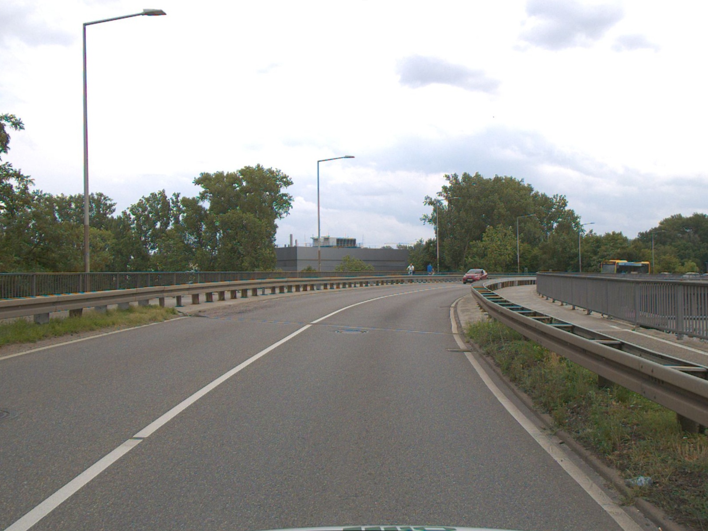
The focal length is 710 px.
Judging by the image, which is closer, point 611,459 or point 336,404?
point 611,459

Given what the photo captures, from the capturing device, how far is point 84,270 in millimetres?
23083

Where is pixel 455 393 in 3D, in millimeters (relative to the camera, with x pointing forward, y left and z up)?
(8887, -1256, -1512)

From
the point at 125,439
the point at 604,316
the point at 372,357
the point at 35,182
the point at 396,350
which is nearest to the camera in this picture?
the point at 125,439

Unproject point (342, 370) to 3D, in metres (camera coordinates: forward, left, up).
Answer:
(10.46, 0.17, -1.46)

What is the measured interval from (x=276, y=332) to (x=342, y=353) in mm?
3610

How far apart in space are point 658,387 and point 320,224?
1767 inches

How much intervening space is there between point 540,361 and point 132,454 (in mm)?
6004

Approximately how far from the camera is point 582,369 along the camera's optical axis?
27.3 ft

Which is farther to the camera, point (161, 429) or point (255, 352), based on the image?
point (255, 352)

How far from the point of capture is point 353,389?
29.5 ft

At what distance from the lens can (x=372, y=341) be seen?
1444 cm

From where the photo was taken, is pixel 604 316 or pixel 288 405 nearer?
pixel 288 405

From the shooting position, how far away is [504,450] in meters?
6.19

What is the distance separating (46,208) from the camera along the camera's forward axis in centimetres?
2259

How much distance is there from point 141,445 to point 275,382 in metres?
3.37

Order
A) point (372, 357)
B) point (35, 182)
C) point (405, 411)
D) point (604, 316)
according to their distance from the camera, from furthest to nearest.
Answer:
point (35, 182) → point (604, 316) → point (372, 357) → point (405, 411)

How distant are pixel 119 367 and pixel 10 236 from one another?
14.0m

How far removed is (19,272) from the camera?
2061 centimetres

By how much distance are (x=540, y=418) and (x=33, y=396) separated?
5.60m

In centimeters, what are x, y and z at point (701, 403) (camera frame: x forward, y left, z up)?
(503, -246, -93)

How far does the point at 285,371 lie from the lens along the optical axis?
33.9 ft

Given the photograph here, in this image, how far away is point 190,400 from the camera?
26.3 feet
